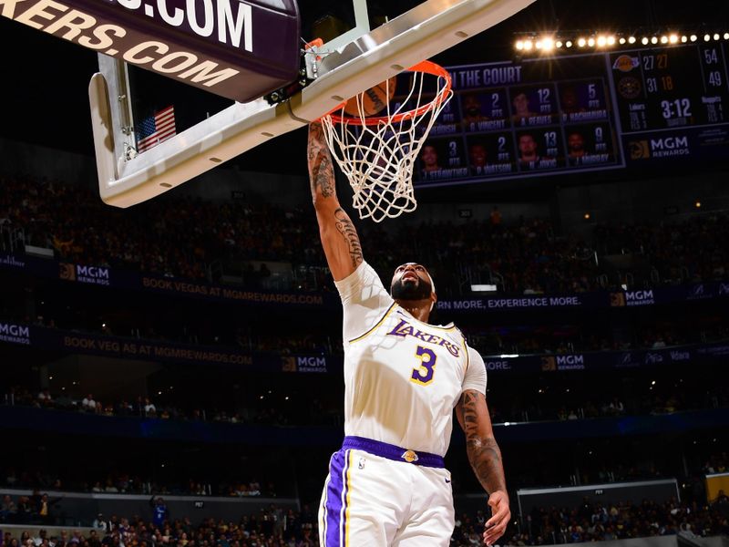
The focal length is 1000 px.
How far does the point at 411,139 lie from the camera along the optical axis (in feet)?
20.9

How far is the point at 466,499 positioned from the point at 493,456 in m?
27.0

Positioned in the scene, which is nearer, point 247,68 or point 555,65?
point 247,68

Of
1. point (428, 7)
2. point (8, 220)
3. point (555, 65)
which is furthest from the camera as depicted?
point (555, 65)

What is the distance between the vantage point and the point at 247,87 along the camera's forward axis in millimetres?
4352

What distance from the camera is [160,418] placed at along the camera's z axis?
26.3 meters

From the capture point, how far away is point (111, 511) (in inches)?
942

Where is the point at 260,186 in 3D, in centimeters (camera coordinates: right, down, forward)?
(-377, -314, 3612)

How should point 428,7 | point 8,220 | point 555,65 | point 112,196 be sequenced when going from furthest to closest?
point 555,65 > point 8,220 > point 112,196 > point 428,7

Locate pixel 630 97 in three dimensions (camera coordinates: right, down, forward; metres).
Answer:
(7.85, -5.21, 29.58)

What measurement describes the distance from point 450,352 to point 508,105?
26.0 metres

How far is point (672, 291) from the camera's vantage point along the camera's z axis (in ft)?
106

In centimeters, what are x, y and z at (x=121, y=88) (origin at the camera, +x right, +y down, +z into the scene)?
(-122, -93, 504)

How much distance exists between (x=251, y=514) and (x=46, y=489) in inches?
238

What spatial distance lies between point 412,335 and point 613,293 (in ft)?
94.6

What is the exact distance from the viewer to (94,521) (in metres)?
22.8

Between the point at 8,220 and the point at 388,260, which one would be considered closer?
the point at 8,220

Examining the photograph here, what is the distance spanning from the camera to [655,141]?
29.8 meters

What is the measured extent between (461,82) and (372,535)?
26.7 metres

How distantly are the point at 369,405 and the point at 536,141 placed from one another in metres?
26.4

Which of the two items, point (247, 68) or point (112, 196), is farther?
point (112, 196)

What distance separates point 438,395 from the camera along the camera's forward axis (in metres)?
4.65

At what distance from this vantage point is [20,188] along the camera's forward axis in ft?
91.6
